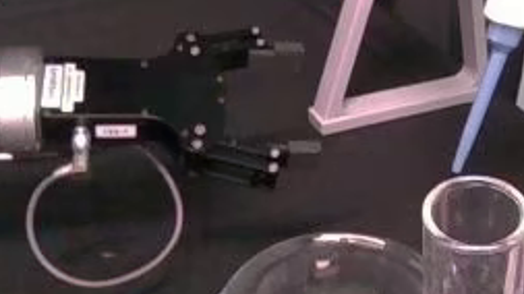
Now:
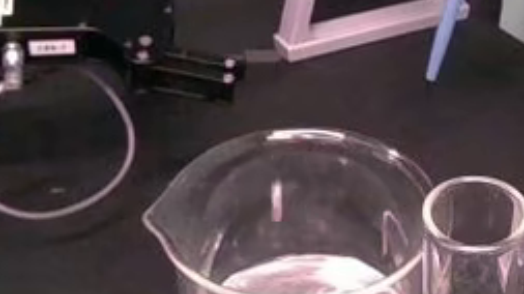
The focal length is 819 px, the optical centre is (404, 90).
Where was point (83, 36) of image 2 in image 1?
[145, 123]
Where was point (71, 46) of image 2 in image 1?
[132, 131]
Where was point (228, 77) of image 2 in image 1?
[273, 166]
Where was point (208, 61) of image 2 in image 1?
[255, 150]
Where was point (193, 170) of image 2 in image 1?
[248, 270]
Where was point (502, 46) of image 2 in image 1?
[522, 128]
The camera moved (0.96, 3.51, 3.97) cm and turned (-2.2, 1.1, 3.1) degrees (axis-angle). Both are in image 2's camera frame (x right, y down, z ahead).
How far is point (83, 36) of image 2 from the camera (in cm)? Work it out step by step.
In image 1: (145, 123)
Lens distortion: small
Corrected for the turn = (145, 123) rotated by (2.2, -1.1, -3.1) degrees = (129, 106)
Parallax in y = 106 - 36 = 70 px
Pixels from centre = 106 - 90 = 16 px
Depth = (focal length × move down - pixels from centre × move ahead) / parallax = (819 × 3.51 - 16 × 3.97) / 70 = (2874.69 - 63.52) / 70 = 2811.17 / 70 = 40.2 cm
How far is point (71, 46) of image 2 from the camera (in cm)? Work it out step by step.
In image 1: (132, 131)
Lens distortion: small
Corrected for the turn = (132, 131) rotated by (2.2, -1.1, -3.1) degrees = (117, 115)
Parallax in y = 115 - 46 = 69 px
Pixels from centre = 115 - 90 = 25 px
Depth = (focal length × move down - pixels from centre × move ahead) / parallax = (819 × 3.51 - 25 × 3.97) / 69 = (2874.69 - 99.25) / 69 = 2775.44 / 69 = 40.2 cm
